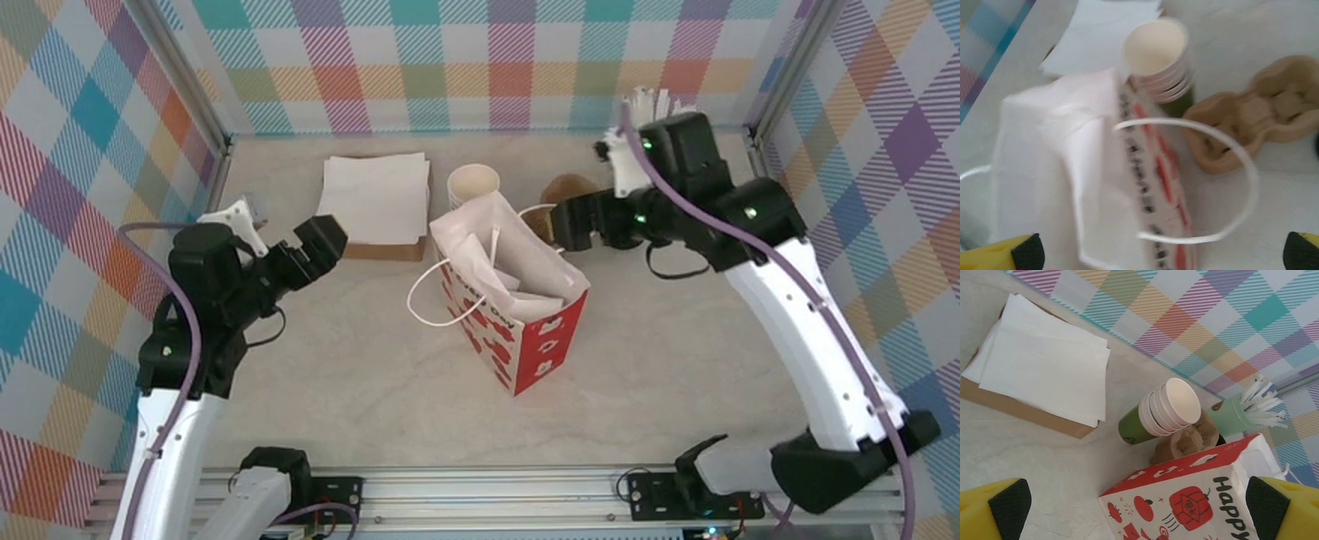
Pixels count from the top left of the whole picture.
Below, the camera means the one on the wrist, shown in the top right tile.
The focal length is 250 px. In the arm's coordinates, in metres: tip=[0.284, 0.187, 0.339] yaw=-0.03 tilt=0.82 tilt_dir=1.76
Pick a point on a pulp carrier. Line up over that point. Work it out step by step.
Pulp carrier: pixel (1263, 111)
Where the gripper would land: (1210, 239)
Offset right in the picture: about 0.090 m
Offset up in the picture: about 0.167 m
Picture right, in the arm's axes = (cos(yaw), sin(yaw)) = (cos(-0.03), sin(-0.03)) = (1.000, -0.030)
Picture up, in the arm's axes = (-sin(yaw), cos(yaw)) = (0.030, 1.000)
Move = offset right * picture right + offset up * picture up = 0.090 * (1.000, -0.030) + 0.167 * (0.030, 1.000) = (0.095, 0.164) m
Target = tip + move = (0.284, 0.187) + (0.095, 0.164) = (0.379, 0.351) m
Distance to move = sqrt(0.095^2 + 0.164^2) = 0.190 m
Already lined up (within 0.02 m)? 0.190 >= 0.02, so no
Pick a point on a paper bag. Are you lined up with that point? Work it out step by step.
Paper bag: pixel (1055, 159)
Where the gripper would land: (1210, 239)
Offset right in the picture: about -0.161 m
Offset up in the picture: about 0.091 m
Picture right, in the arm's axes = (cos(yaw), sin(yaw)) = (cos(-0.03), sin(-0.03)) = (1.000, -0.030)
Picture up, in the arm's axes = (-sin(yaw), cos(yaw)) = (0.030, 1.000)
Move = offset right * picture right + offset up * picture up = -0.161 * (1.000, -0.030) + 0.091 * (0.030, 1.000) = (-0.158, 0.096) m
Target = tip + move = (0.284, 0.187) + (-0.158, 0.096) = (0.126, 0.283) m
Distance to move = sqrt((-0.158)^2 + 0.096^2) = 0.185 m
Lined up (within 0.02 m)? 0.185 >= 0.02, so no
